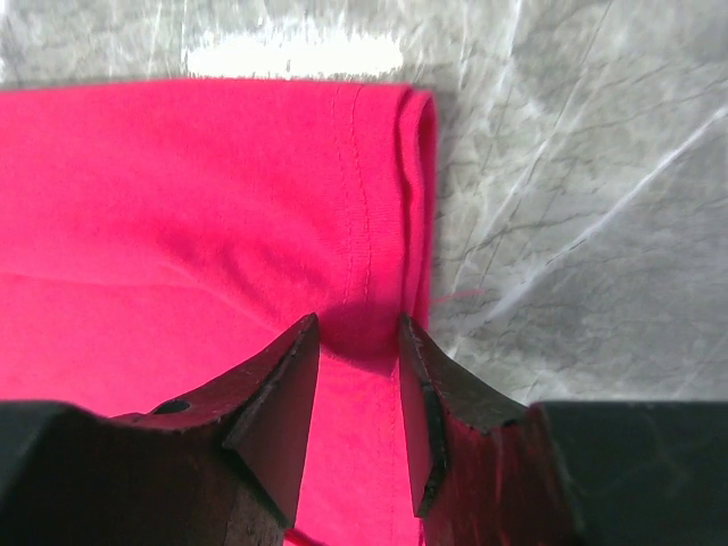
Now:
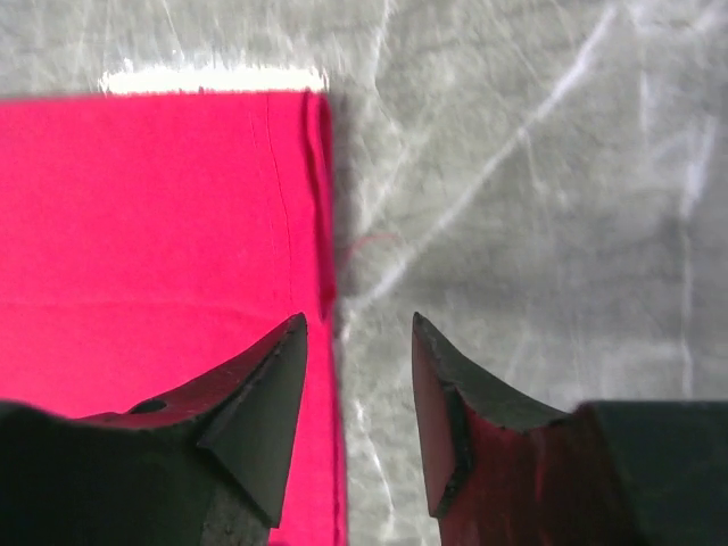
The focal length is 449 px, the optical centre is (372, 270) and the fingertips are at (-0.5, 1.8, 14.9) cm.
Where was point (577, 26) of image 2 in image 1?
out of view
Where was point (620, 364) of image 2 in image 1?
out of view
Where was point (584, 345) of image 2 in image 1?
out of view
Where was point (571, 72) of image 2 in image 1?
out of view
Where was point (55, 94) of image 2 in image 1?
[130, 78]
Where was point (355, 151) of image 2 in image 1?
[478, 140]
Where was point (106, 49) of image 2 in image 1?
[184, 21]
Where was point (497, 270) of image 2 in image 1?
[658, 295]
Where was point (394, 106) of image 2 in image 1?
[535, 81]
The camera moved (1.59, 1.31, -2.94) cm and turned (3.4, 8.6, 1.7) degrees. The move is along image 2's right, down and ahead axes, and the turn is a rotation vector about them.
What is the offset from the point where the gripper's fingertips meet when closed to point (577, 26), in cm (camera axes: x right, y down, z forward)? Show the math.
Same point in image 1: out of view, so can't triangulate
Depth by eye ≈ 13.6 cm
Right of the camera = (x - centre x) × depth / focal length = (577 - 372) × 13.6 / 449 = 6.2 cm
Down from the camera = (y - centre y) × depth / focal length = (26 - 270) × 13.6 / 449 = -7.4 cm
From the fingertips = (right, down, depth) - fingertips = (6.2, -7.4, 13.6) - (-0.5, 1.8, 14.9) = (6.7, -9.2, -1.3) cm
If I closed now, would that point be between the fingertips? no
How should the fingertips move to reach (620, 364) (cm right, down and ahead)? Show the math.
Same point in image 1: out of view, so can't triangulate
Depth by eye ≈ 17.0 cm
Right of the camera = (x - centre x) × depth / focal length = (620 - 372) × 17.0 / 449 = 9.4 cm
Down from the camera = (y - centre y) × depth / focal length = (364 - 270) × 17.0 / 449 = 3.6 cm
From the fingertips = (right, down, depth) - fingertips = (9.4, 3.6, 17.0) - (-0.5, 1.8, 14.9) = (9.9, 1.8, 2.1) cm
If I closed now, would that point be between the fingertips? no
